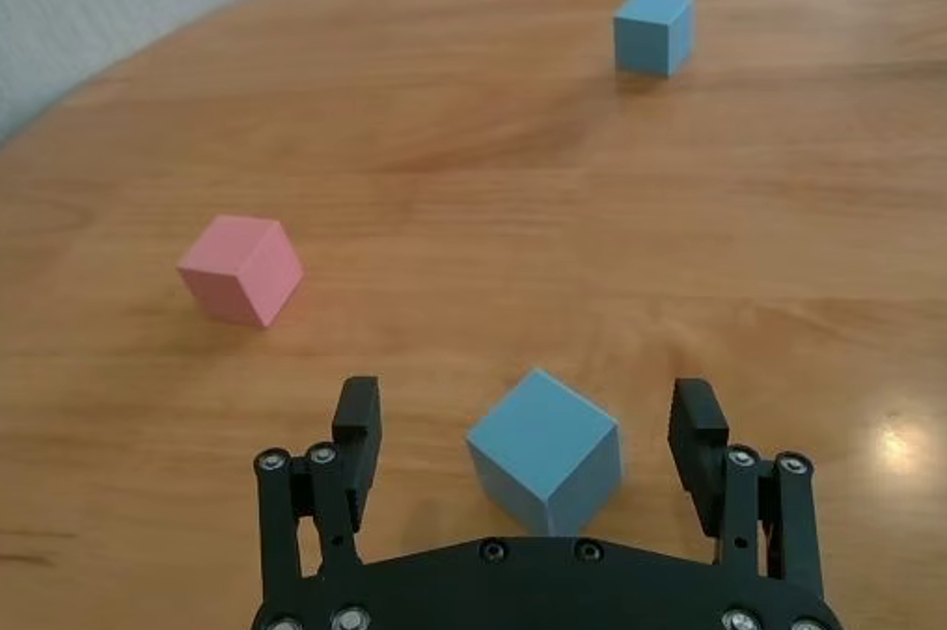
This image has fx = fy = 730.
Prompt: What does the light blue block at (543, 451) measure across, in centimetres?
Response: approximately 4.3 centimetres

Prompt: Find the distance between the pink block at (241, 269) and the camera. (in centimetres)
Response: approximately 26.9 centimetres

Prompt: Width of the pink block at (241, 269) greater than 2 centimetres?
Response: yes

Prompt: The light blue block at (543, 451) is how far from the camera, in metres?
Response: approximately 0.191 metres

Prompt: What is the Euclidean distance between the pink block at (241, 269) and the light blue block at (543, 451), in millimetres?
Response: approximately 136 millimetres

